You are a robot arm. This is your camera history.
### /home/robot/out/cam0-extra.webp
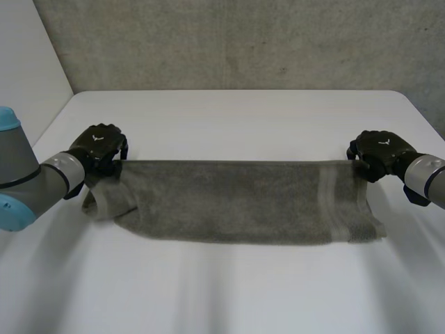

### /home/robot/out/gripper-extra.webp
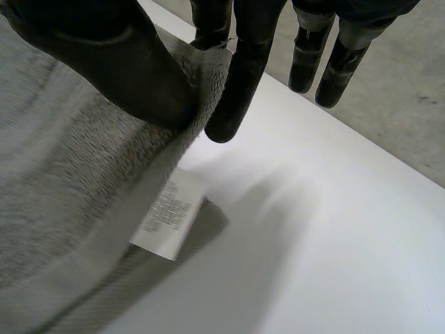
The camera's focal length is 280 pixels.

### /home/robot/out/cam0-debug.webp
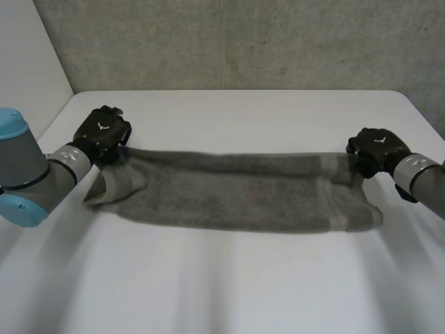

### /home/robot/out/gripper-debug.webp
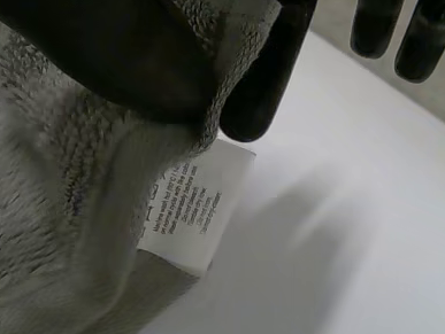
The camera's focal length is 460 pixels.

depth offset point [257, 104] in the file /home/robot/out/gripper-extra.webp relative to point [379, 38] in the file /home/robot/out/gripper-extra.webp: -0.065 m
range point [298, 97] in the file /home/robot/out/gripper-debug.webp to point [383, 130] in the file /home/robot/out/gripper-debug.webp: 0.089 m
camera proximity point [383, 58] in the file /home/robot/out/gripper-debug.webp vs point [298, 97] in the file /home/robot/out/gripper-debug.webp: point [298, 97] in the file /home/robot/out/gripper-debug.webp
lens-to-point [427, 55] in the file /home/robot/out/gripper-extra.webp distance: 0.453 m
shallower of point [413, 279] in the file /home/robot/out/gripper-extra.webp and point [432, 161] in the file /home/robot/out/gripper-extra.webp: point [413, 279] in the file /home/robot/out/gripper-extra.webp
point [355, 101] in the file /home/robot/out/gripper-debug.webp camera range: 0.429 m
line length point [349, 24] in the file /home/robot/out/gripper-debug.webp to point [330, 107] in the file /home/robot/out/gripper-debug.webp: 0.225 m
